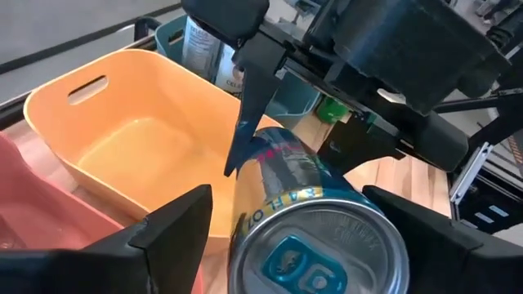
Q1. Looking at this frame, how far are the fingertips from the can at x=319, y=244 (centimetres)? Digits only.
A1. 4.0

